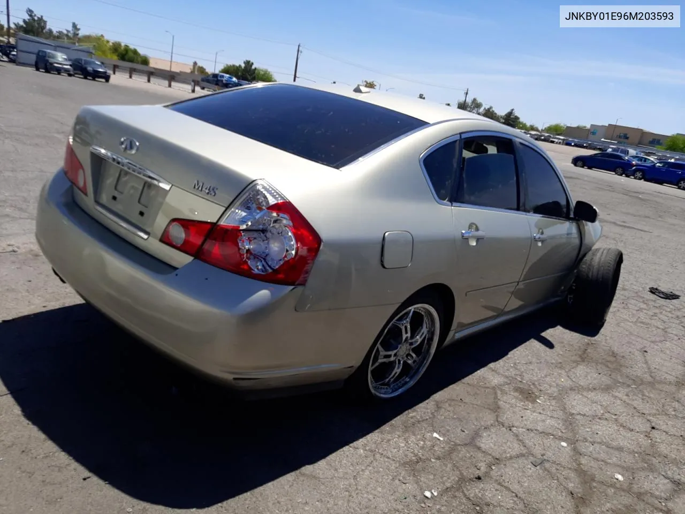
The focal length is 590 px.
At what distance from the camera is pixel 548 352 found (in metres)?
4.68

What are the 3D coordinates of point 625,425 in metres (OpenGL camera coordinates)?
(1.77, -1.05, -3.70)

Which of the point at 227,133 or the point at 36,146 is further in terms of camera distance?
the point at 36,146

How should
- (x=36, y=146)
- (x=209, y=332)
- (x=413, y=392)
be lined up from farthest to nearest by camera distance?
(x=36, y=146), (x=413, y=392), (x=209, y=332)

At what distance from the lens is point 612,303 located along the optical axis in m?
6.16

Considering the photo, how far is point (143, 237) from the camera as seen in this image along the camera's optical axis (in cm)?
261

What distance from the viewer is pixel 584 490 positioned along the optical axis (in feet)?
9.74

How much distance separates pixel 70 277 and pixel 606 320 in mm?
4776

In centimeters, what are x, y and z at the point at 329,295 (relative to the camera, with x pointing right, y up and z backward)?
(-5, -17, -256)

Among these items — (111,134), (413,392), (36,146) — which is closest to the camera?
(111,134)

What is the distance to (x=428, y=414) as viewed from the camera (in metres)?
3.39

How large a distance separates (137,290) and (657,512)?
2684 millimetres

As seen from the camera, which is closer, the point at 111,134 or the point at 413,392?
the point at 111,134

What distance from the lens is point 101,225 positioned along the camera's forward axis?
9.20ft

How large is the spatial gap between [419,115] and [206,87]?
55526mm

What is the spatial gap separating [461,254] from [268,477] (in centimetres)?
157

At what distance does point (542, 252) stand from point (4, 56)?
199 ft

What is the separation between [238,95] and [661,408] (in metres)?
3.49

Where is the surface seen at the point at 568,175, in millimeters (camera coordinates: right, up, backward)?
(10313, 3722, -26953)

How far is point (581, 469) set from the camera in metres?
3.14

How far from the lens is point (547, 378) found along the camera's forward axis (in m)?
4.21

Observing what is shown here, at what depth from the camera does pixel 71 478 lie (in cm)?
239
